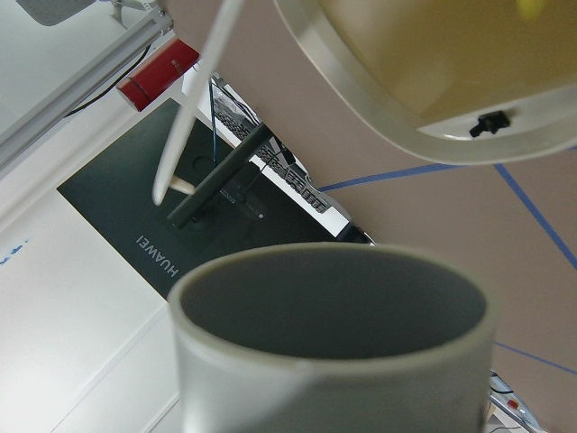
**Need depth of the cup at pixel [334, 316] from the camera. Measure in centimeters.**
14.9 cm.

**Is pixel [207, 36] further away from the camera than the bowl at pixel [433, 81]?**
Yes.

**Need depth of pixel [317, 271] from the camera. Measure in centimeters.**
14.9 cm.

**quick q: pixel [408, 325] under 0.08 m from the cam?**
No.

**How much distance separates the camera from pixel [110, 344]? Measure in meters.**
2.426 m.

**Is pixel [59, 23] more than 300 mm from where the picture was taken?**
Yes.

